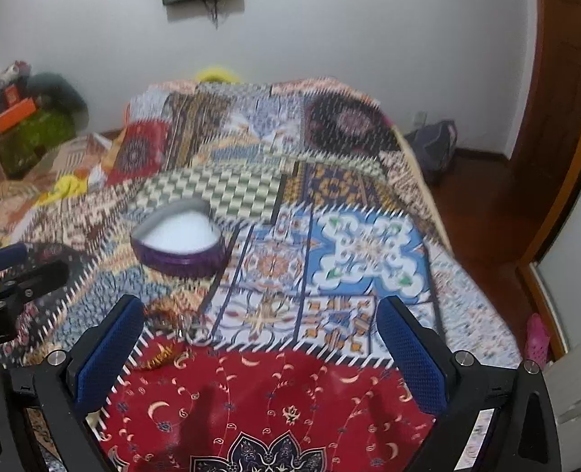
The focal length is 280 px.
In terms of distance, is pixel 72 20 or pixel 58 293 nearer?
pixel 58 293

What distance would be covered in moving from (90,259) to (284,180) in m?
0.287

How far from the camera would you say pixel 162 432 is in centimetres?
12.2

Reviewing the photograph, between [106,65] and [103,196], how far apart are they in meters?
1.473

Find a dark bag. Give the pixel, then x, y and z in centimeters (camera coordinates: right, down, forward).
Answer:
[438,148], at (81.7, -45.7, 130.8)

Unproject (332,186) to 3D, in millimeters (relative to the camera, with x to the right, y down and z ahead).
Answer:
(62, -70, 394)

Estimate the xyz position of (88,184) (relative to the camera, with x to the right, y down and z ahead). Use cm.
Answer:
(-56.5, -14.0, 62.4)

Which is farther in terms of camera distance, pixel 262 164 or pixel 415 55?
pixel 415 55

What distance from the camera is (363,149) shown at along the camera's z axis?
2.099ft

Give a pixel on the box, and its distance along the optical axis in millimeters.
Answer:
(178, 241), 274 millimeters

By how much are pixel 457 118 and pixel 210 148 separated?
168.9 cm

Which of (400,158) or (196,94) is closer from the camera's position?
(400,158)

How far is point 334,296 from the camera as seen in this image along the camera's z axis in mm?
252

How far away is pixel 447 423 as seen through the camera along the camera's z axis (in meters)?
0.051

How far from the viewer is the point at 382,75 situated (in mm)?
1330

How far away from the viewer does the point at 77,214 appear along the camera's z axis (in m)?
0.335

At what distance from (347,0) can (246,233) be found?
1.434 meters

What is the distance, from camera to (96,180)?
2.075 ft

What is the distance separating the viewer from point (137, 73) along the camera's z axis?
4.058 ft
